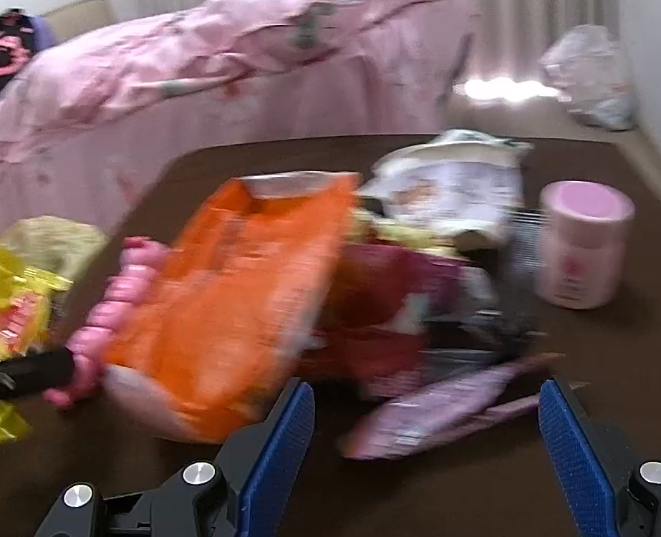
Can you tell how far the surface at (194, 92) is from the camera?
approx. 59.6 centimetres
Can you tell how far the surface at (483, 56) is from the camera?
approx. 196.9 centimetres
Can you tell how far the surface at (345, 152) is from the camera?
approx. 46.8 centimetres
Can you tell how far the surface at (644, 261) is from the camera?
approx. 26.1 centimetres
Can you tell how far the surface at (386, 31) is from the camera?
approx. 61.4 centimetres
